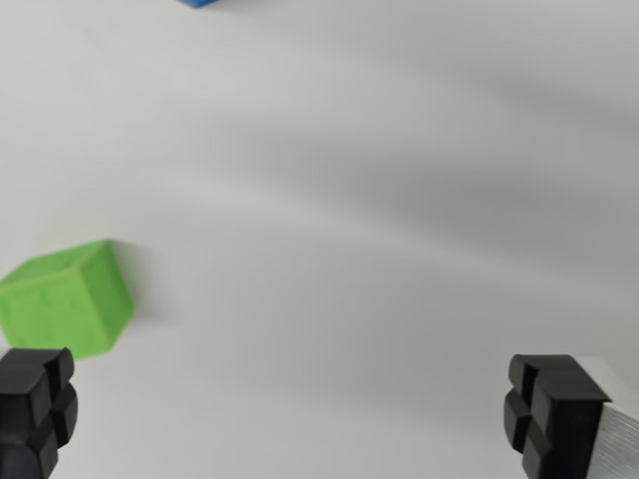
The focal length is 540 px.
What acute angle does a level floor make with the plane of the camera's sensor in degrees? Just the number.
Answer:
16
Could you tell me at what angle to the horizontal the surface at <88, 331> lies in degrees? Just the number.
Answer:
4
